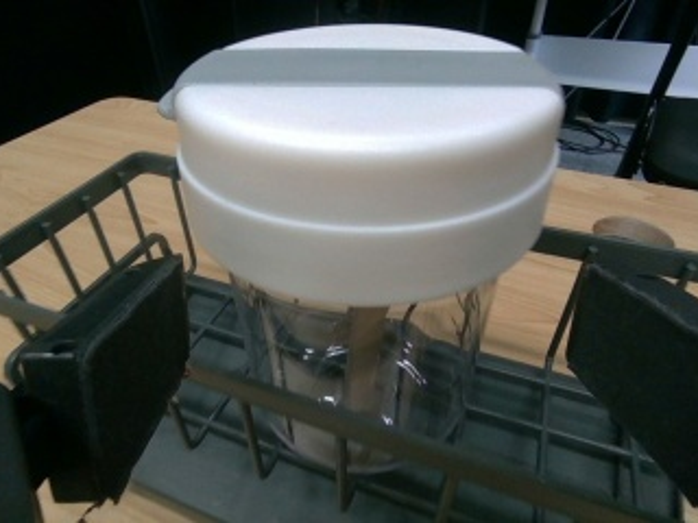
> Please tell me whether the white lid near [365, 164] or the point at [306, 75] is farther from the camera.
the point at [306, 75]
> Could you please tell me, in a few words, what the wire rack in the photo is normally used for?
Drying or holding dishes
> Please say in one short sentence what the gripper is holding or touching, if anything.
The gripper does not appear to be holding anything.
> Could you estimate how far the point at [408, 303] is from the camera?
87mm
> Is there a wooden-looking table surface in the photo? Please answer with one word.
Yes
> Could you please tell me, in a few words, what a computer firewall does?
Blocks unwanted network traffic
